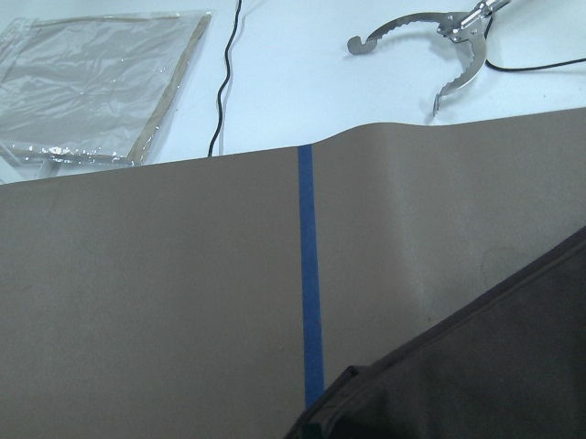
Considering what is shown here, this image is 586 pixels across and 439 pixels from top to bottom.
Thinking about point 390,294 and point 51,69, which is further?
point 51,69

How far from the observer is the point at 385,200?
0.269 m

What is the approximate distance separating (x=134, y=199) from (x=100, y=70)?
1.151 feet

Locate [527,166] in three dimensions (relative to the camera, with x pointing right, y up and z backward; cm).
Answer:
(14.6, 3.4, -26.4)

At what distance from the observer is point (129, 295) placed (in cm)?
26.6

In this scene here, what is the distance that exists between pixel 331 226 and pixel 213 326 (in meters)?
0.093

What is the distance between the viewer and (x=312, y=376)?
8.68 inches

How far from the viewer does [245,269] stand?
0.856ft

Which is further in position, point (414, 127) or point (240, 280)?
point (414, 127)

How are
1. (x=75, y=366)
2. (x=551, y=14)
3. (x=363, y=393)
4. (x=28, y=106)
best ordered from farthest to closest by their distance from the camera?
(x=28, y=106)
(x=551, y=14)
(x=75, y=366)
(x=363, y=393)

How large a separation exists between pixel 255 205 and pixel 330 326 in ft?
0.322

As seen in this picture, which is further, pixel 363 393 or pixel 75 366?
pixel 75 366

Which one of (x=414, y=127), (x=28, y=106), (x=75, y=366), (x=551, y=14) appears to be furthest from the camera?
(x=28, y=106)

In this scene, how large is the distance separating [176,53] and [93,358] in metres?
0.434

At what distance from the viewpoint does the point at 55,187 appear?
327 mm

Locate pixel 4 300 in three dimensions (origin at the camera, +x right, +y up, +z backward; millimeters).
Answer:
(-191, -52, -281)

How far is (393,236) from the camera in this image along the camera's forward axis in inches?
10.05

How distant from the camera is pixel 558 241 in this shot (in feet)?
0.772

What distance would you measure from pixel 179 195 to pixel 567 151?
25.6 centimetres

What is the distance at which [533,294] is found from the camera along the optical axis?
8.39 inches

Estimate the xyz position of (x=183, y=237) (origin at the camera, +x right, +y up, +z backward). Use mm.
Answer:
(-73, -10, -282)

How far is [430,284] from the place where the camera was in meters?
0.236

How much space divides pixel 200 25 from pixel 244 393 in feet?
1.723
